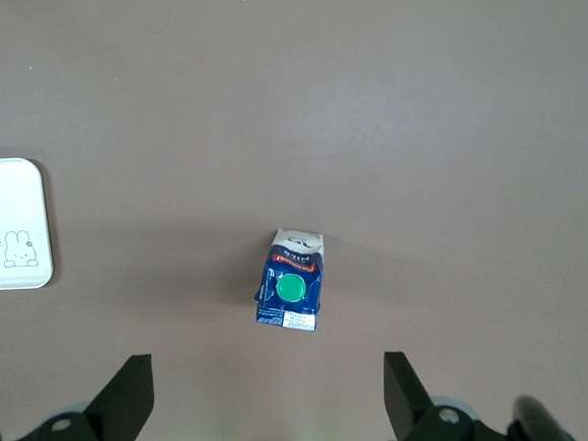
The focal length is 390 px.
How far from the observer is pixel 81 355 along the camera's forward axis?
2.281 ft

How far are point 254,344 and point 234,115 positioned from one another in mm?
390

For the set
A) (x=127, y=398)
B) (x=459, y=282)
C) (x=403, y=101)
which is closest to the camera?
(x=127, y=398)

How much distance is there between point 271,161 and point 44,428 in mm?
557

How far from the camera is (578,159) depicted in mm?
626

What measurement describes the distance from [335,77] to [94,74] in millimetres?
386

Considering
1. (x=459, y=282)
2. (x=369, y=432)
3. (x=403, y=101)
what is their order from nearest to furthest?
(x=403, y=101)
(x=459, y=282)
(x=369, y=432)

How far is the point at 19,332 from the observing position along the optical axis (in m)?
0.692

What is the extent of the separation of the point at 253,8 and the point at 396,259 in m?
0.462

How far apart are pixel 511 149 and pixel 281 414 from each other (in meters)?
0.599

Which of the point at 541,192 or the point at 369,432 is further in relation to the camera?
the point at 369,432

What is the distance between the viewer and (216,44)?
61.3 centimetres

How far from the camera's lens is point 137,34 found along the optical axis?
61.4 centimetres

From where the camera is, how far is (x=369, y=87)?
618 millimetres

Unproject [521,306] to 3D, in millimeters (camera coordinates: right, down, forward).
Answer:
(388, 147, 664)

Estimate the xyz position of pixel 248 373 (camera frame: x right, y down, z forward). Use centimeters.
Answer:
(-8.0, 27.0, 69.3)

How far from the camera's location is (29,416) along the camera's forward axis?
71.6cm

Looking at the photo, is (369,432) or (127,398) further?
(369,432)

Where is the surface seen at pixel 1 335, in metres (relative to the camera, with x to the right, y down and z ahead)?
(-0.520, 0.204, 0.693)

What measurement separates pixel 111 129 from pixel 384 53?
456mm

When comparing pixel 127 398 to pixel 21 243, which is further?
pixel 21 243

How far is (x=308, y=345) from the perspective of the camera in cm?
68.3

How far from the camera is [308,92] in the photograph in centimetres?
62.1
